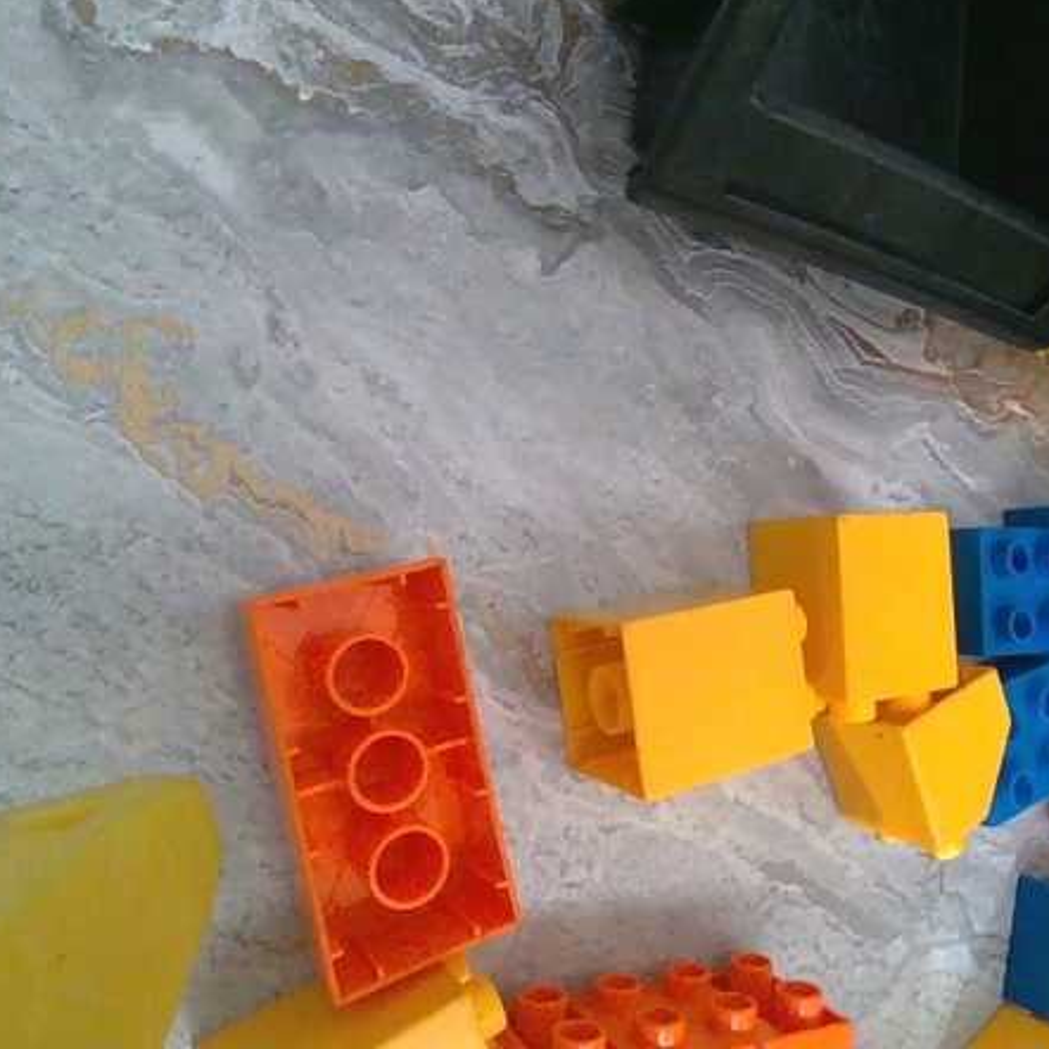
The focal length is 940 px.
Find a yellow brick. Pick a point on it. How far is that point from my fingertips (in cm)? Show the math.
Where the fingertips would meet: pixel (679, 831), depth: about 9.3 cm
Yellow brick: pixel (684, 687), depth: about 16.7 cm
Ahead = object depth - fingertip depth = 16.7 - 9.3 = 7.4 cm
Right of the fingertips: about 0.2 cm
Down from the fingertips: about 0.2 cm
Straight-line distance = sqrt(ahead^2 + right^2 + down^2) = sqrt(7.4^2 + 0.2^2 + 0.2^2) = 7.4 cm
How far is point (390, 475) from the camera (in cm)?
17.5
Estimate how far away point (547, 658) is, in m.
0.19
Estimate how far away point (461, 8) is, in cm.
19.0
